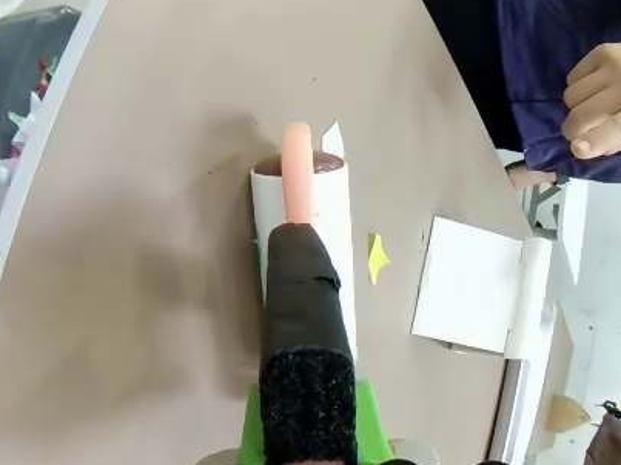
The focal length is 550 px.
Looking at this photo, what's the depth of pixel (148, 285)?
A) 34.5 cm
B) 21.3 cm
B)
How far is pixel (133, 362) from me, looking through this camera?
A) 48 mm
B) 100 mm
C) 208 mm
C)
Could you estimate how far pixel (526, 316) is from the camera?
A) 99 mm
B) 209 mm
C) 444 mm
C)
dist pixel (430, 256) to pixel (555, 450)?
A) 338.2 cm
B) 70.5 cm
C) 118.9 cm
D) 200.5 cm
A)
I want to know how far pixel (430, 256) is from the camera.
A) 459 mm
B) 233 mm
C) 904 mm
A)
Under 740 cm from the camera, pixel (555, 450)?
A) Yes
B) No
A)
